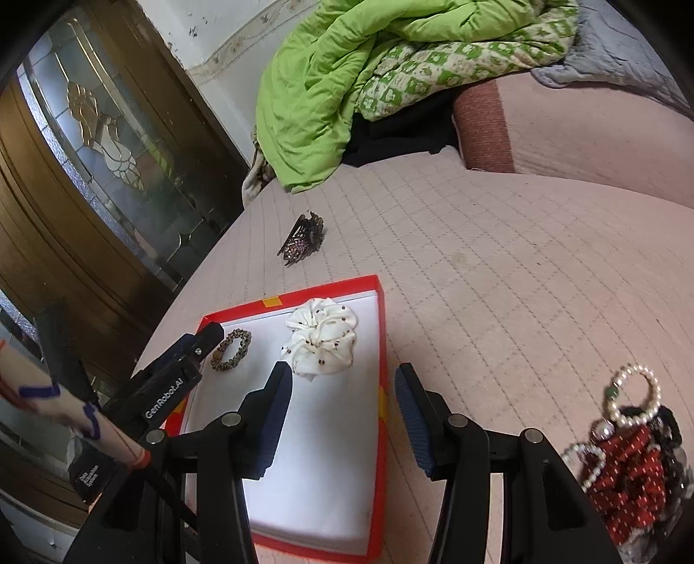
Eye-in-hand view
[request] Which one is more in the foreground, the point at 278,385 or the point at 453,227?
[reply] point at 278,385
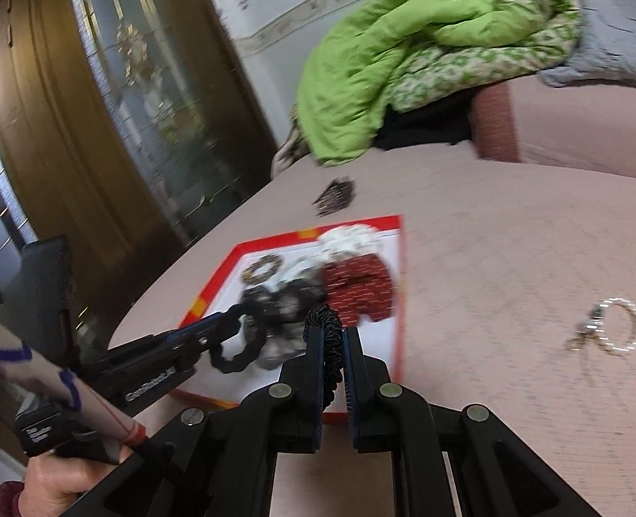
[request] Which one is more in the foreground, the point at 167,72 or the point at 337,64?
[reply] point at 337,64
